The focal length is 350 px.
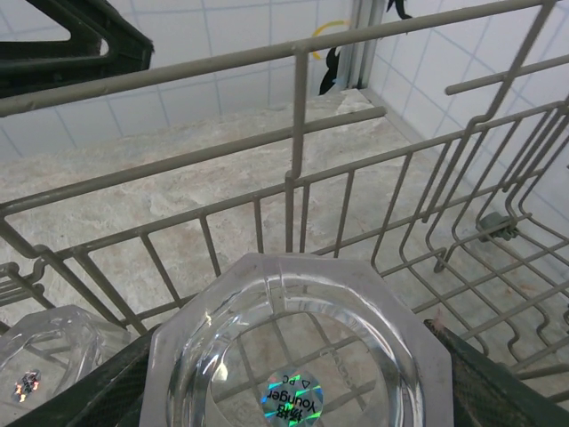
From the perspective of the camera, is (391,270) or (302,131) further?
(391,270)

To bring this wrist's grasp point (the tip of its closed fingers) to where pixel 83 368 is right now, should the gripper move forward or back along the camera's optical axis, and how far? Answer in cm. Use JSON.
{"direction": "forward", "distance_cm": 4.7}

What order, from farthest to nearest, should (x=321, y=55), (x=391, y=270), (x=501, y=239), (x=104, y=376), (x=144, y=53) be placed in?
(x=321, y=55) > (x=501, y=239) > (x=391, y=270) > (x=144, y=53) > (x=104, y=376)

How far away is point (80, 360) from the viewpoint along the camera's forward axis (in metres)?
0.143

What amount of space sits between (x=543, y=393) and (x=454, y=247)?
0.430ft

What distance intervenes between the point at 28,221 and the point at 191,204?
0.569ft

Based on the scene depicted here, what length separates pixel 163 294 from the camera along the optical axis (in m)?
0.318

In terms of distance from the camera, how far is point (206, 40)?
0.476 metres

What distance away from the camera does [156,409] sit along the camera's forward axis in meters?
0.072

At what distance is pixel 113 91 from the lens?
0.335 ft

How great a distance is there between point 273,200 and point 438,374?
33.0 cm

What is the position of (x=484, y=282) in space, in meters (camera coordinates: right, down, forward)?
(0.191, 0.066, 0.334)

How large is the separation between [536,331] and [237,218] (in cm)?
29.3

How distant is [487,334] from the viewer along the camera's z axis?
0.982 ft

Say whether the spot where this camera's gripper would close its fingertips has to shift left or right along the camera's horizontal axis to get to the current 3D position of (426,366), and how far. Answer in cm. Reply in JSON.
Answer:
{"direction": "right", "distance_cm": 2.9}

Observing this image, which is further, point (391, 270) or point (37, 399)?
point (391, 270)

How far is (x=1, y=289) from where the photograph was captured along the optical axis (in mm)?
156

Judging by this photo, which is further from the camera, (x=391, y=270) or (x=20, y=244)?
(x=391, y=270)

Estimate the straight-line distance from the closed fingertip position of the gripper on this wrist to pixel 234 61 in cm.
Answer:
8.9

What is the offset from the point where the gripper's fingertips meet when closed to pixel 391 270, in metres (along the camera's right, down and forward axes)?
(0.092, 0.017, 0.221)

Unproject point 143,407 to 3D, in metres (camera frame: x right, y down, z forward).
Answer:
(-0.030, 0.040, 0.071)

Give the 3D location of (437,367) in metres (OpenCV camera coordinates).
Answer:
(0.032, 0.033, 0.075)

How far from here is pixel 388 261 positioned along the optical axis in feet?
1.137

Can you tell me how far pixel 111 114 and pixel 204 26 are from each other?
0.183 meters

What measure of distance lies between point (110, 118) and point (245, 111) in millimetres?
198

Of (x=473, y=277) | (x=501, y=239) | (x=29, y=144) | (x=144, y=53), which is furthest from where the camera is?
(x=29, y=144)

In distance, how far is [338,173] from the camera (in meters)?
0.193
